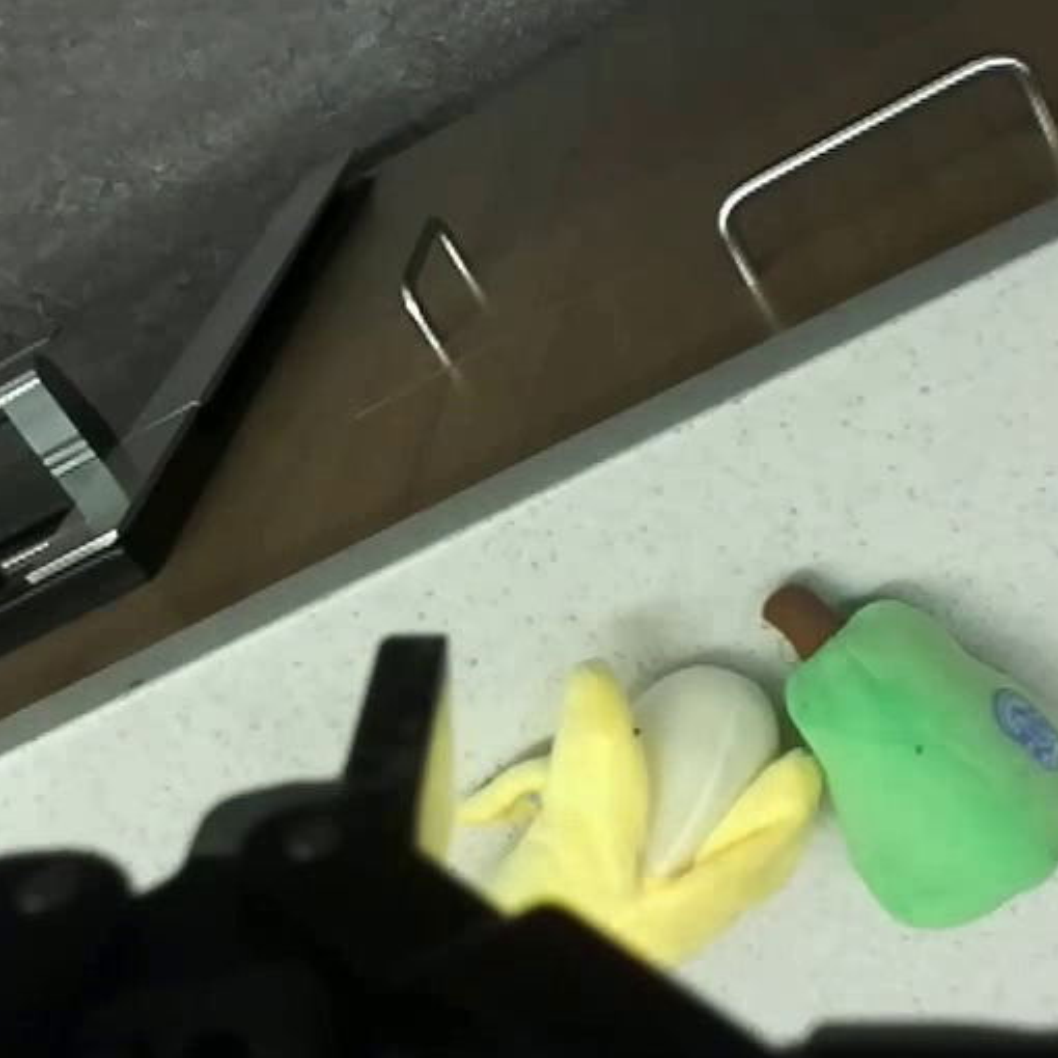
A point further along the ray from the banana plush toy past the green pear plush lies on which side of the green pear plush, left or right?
right
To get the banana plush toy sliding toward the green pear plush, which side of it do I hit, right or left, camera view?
left
